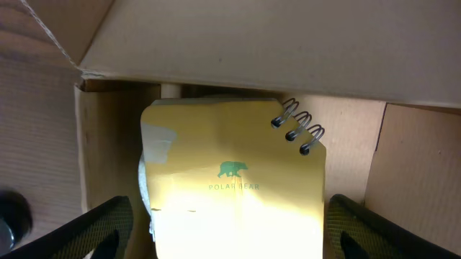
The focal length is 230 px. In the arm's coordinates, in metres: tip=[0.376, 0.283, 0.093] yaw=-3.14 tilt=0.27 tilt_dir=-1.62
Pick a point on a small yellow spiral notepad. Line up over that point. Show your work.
Small yellow spiral notepad: at (235, 185)
Spot straight below the gripper: (227, 204)
Offset right in the image ~ 0.004 m
Offset up in the image ~ 0.008 m
Image right, in the arm's axes = (cos(yaw), sin(yaw)) = (cos(-3.14), sin(-3.14)) = (-1.000, -0.002)
Image up, in the arm's axes = (-sin(yaw), cos(yaw)) = (0.002, -1.000)
Move = offset right * image right + offset up * image up = 0.004 * (-1.000, -0.002) + 0.008 * (0.002, -1.000) = (-0.004, -0.008) m
New position = tip + move = (0.376, 0.283) + (-0.004, -0.008) = (0.372, 0.275) m
Length of the move = sqrt((-0.004)**2 + (-0.008)**2) = 0.009 m
Lined up before moving (within 0.02 m)? 0.009 < 0.02, so yes
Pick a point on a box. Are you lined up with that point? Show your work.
Box: at (373, 52)
Spot straight below the gripper: (227, 204)
Offset right in the image ~ 0.064 m
Offset up in the image ~ 0.067 m
Image right, in the arm's axes = (cos(yaw), sin(yaw)) = (cos(-3.14), sin(-3.14)) = (-1.000, -0.002)
Image up, in the arm's axes = (-sin(yaw), cos(yaw)) = (0.002, -1.000)
Move = offset right * image right + offset up * image up = 0.064 * (-1.000, -0.002) + 0.067 * (0.002, -1.000) = (-0.064, -0.067) m
New position = tip + move = (0.376, 0.283) + (-0.064, -0.067) = (0.312, 0.216) m
Length of the move = sqrt((-0.064)**2 + (-0.067)**2) = 0.093 m
Lined up (within 0.02 m)? 0.093 >= 0.02, so no
